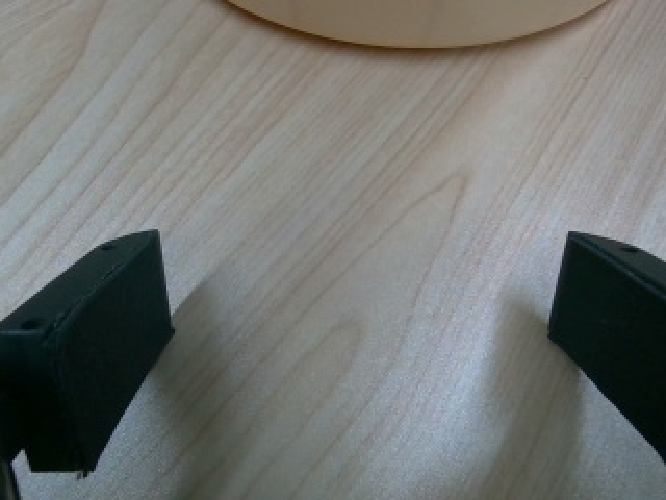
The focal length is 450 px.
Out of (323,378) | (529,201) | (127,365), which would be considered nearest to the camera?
(127,365)

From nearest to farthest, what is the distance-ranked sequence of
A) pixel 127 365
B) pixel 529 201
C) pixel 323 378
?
pixel 127 365
pixel 323 378
pixel 529 201

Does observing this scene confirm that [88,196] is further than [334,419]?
Yes

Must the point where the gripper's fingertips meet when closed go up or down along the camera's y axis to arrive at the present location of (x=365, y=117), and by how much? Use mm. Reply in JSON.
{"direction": "up", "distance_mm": 44}

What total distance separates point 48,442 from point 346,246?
69 mm

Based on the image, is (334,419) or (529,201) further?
(529,201)

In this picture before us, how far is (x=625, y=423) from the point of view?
93 mm

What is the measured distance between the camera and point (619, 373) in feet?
0.249

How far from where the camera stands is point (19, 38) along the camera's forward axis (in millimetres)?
137

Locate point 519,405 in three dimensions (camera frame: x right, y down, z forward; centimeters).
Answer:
(3.9, 3.2, 9.4)

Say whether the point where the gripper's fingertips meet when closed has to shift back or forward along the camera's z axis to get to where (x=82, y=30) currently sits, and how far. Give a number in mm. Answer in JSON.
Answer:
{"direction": "forward", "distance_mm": 26}

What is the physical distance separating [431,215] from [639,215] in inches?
2.07

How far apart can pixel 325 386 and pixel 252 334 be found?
1.9cm

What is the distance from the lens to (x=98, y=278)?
0.071 meters

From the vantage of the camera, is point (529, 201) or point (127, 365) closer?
point (127, 365)

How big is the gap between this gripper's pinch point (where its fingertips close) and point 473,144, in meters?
0.048

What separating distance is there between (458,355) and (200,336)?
2.22 inches

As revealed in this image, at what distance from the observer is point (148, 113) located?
0.125 meters

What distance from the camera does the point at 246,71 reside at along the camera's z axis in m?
0.132

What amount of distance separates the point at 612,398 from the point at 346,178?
0.242 ft

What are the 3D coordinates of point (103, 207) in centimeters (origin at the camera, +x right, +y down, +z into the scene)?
(-5.8, -1.1, 11.2)

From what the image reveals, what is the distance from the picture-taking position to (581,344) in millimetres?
84

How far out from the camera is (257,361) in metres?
0.096

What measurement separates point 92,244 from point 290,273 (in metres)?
0.049

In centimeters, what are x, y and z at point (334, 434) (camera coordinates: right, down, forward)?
(0.0, 3.7, 9.1)

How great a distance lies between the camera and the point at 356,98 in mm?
129

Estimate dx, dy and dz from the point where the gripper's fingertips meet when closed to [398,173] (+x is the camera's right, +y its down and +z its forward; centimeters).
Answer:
(1.0, -2.7, 0.4)
